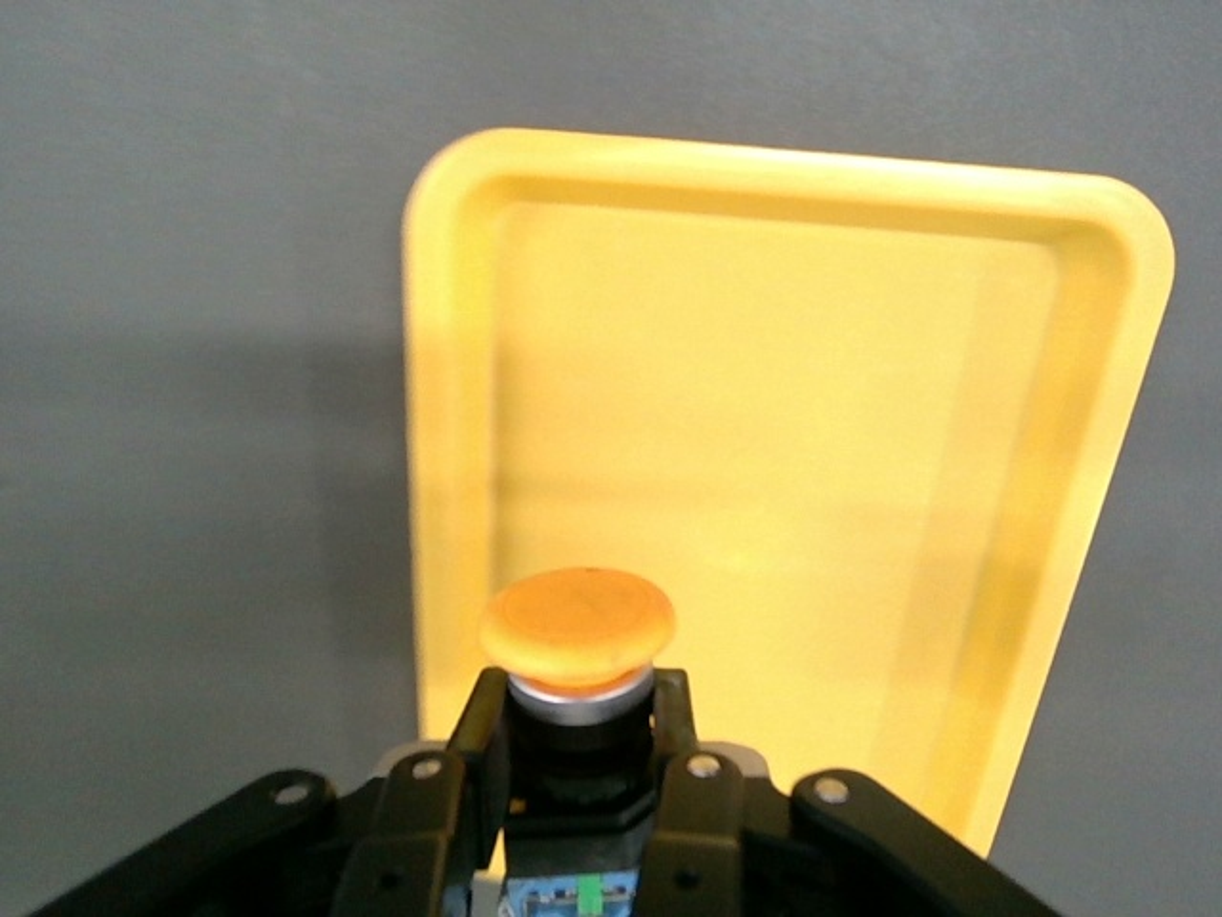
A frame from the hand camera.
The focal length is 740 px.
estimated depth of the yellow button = 14.3 cm.
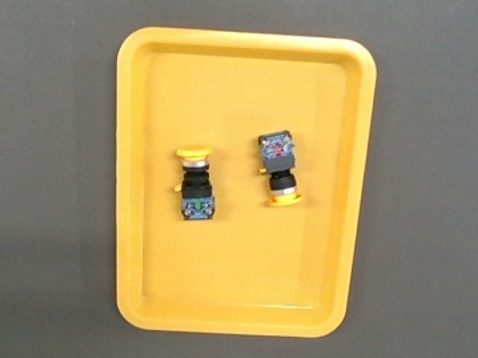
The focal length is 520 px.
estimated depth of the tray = 61.2 cm.
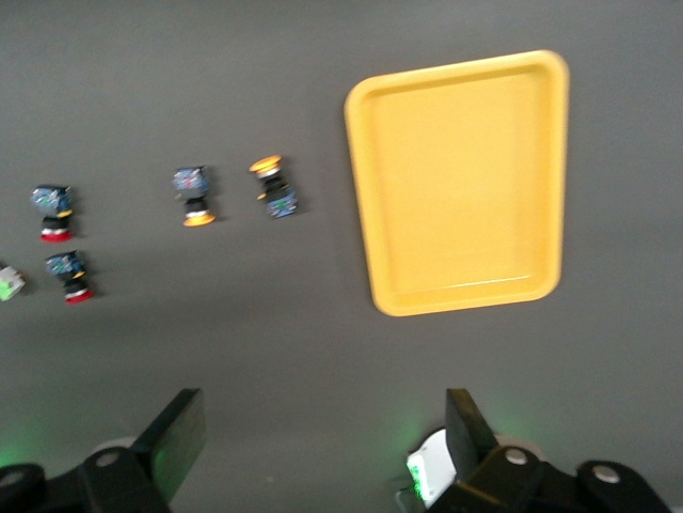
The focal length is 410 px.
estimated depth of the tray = 54.4 cm.
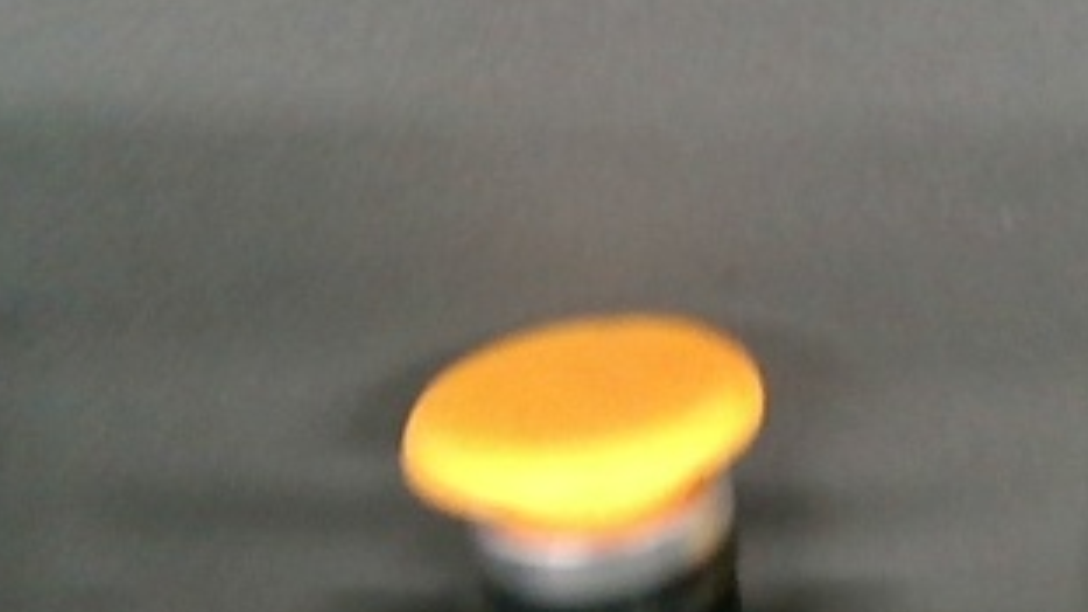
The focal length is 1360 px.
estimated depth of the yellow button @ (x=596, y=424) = 14.6 cm.
